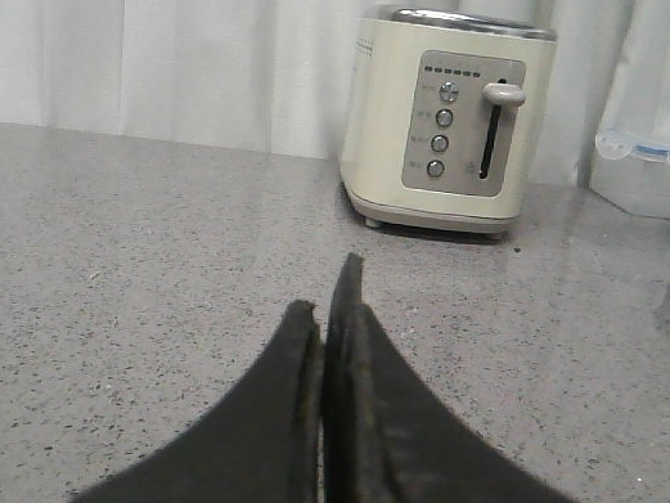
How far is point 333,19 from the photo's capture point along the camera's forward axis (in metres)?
0.72

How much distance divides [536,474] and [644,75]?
63.9cm

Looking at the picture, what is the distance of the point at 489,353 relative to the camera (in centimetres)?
36.2

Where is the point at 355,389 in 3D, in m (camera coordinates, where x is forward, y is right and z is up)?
(0.083, 0.003, -0.018)

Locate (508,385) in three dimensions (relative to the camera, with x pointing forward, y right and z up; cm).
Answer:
(33.4, 9.0, -6.9)

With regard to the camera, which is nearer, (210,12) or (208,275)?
(208,275)

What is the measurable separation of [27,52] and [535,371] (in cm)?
65.2

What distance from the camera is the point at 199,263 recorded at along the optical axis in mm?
431

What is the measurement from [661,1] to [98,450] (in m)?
0.76

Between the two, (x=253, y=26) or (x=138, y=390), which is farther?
(x=253, y=26)

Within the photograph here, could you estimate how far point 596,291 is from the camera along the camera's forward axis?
0.47m

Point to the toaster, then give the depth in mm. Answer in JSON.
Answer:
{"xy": [449, 118], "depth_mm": 486}

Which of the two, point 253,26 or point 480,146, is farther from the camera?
point 253,26

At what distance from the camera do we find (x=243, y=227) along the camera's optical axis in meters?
0.51

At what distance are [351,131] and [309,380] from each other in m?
0.51

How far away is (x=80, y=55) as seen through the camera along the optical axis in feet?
2.35

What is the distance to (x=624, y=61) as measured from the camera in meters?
0.75

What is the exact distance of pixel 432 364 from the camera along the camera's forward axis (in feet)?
1.12
